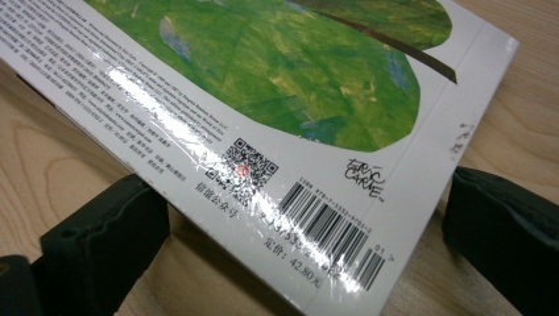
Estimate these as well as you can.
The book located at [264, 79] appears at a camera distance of 84 mm.
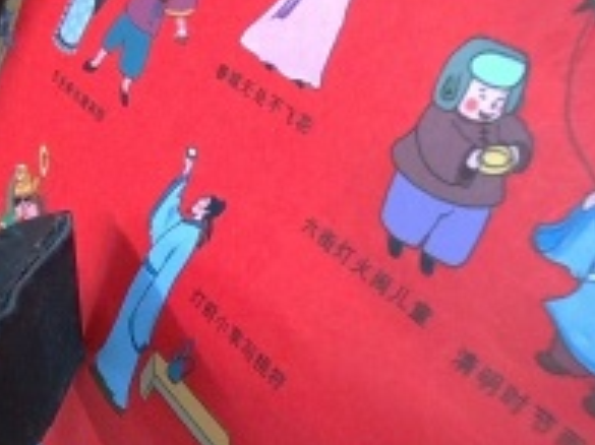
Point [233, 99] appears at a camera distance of 80 mm.
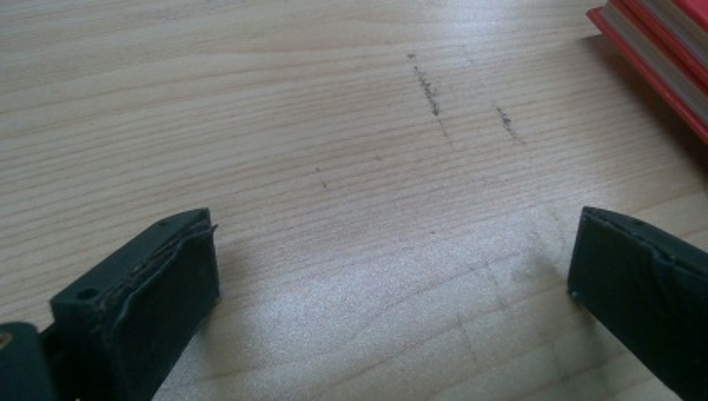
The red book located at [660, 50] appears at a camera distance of 110 mm.
